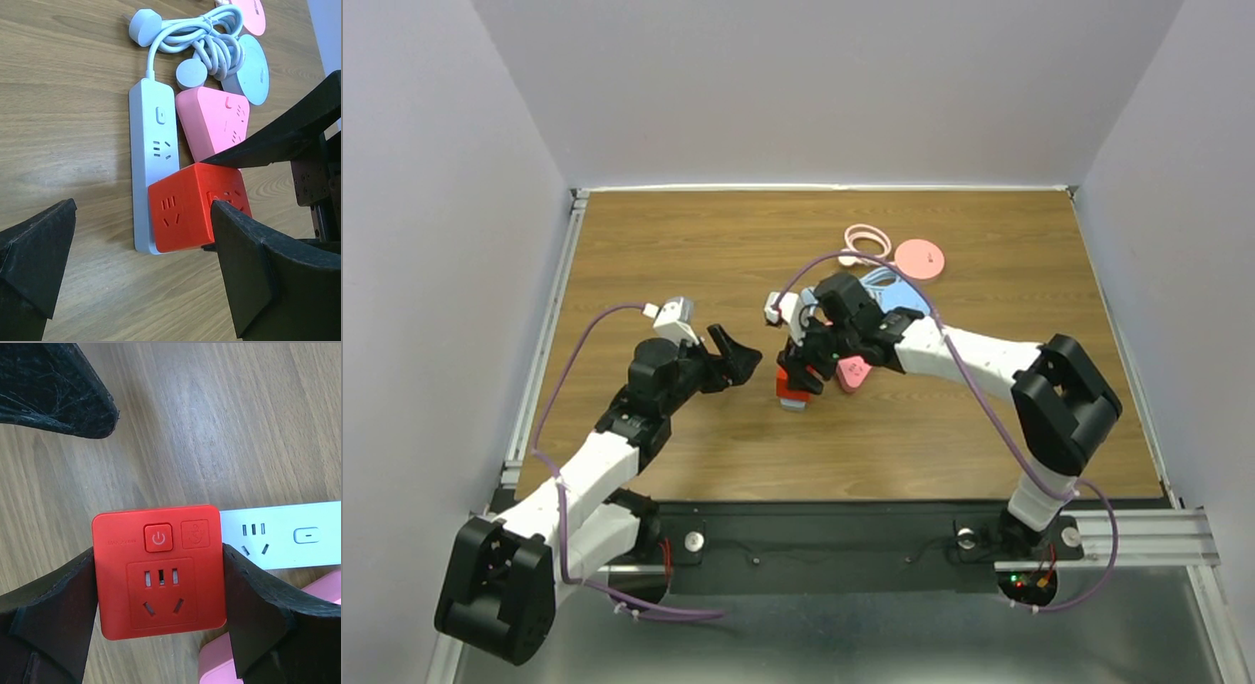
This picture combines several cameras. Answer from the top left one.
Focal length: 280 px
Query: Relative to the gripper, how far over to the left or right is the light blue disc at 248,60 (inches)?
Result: Close to 5.5 in right.
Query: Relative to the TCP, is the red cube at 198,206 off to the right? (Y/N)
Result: Y
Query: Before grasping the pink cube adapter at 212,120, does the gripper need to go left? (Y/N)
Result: N
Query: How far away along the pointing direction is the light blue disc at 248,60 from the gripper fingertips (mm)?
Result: Around 289 mm forward.
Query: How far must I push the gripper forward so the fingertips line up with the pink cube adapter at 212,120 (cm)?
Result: 15.8 cm more.
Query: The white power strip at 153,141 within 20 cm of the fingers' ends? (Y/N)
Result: Y
